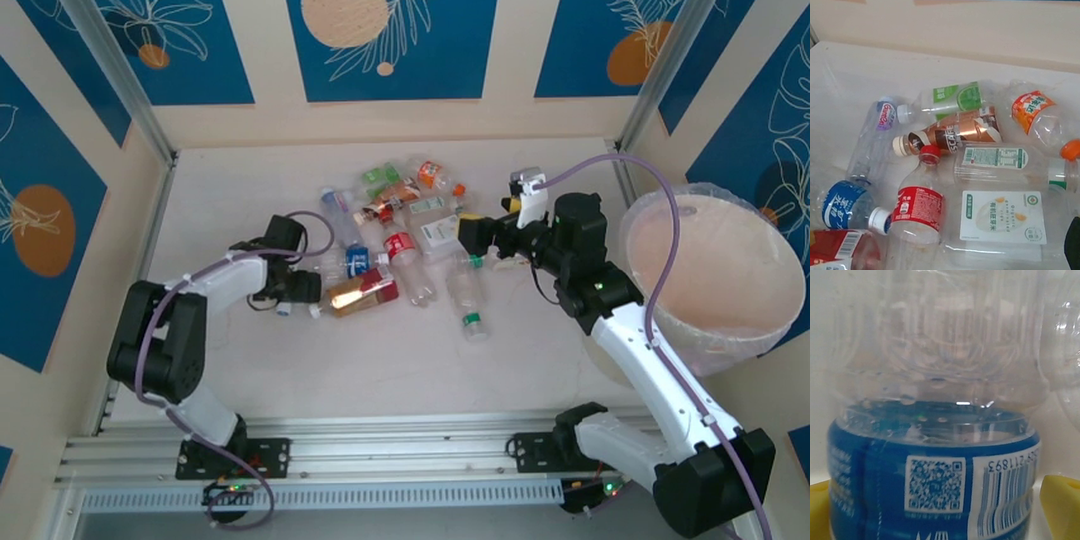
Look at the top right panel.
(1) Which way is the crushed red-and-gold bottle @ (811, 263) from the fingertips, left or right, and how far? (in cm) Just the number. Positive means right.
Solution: -10.9
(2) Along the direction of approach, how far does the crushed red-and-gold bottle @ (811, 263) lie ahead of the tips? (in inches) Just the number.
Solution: 6.3
